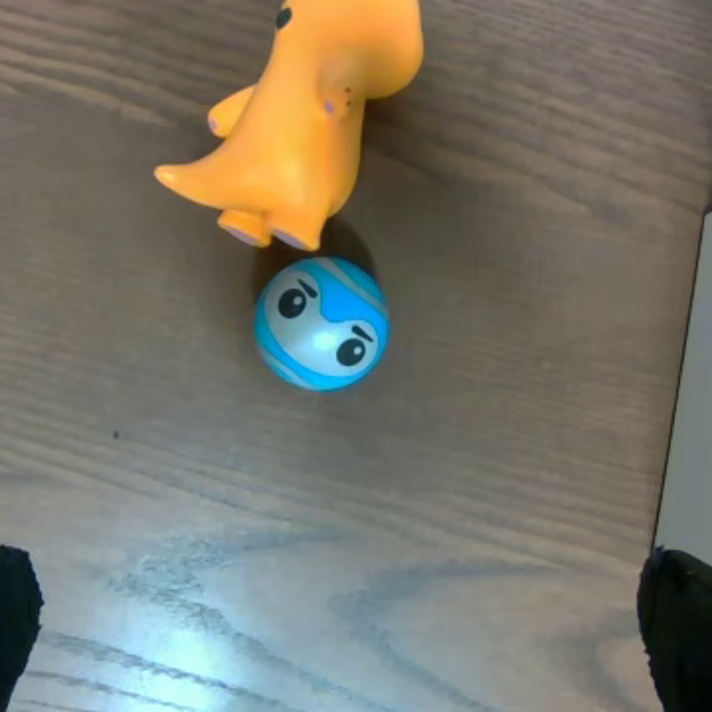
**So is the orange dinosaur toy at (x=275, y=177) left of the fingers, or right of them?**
left

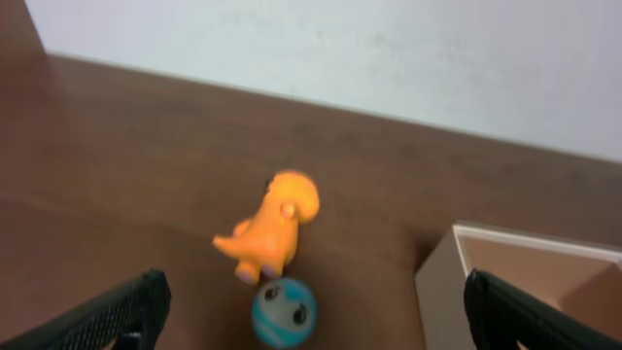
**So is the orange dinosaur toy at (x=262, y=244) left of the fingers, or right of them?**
left

